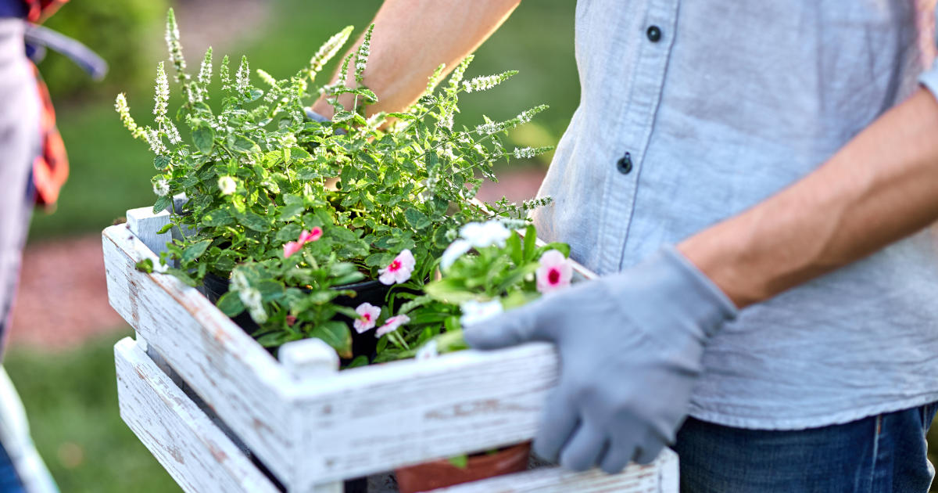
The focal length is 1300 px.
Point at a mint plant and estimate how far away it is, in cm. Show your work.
Pixel: (318, 193)
Endpoints: (130, 133), (520, 224)
Size in the image = sqrt((520 - 130)**2 + (224 - 133)**2) = 400 px
True size ~ 35.0 cm
Distance = focal length * true size / size in the image = 1300 * 35.0 / 400 = 113.8 cm
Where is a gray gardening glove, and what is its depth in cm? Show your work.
Pixel: (618, 358)
Endpoints: (534, 447), (699, 272)
Size in the image = sqrt((699 - 534)**2 + (447 - 272)**2) = 241 px
True size ~ 16.9 cm
Distance = focal length * true size / size in the image = 1300 * 16.9 / 241 = 91.2 cm
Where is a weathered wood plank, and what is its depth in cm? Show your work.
Pixel: (202, 349)
Endpoints: (103, 235), (292, 469)
Size in the image = sqrt((292 - 103)**2 + (469 - 235)**2) = 301 px
True size ~ 22.6 cm
Distance = focal length * true size / size in the image = 1300 * 22.6 / 301 = 97.6 cm
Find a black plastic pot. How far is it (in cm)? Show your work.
Pixel: (362, 296)
Endpoints: (205, 294), (383, 304)
Size in the image = sqrt((383 - 205)**2 + (304 - 294)**2) = 178 px
True size ~ 15.3 cm
Distance = focal length * true size / size in the image = 1300 * 15.3 / 178 = 111.7 cm
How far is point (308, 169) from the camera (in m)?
1.137
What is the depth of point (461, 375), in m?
0.891
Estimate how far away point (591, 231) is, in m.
1.111
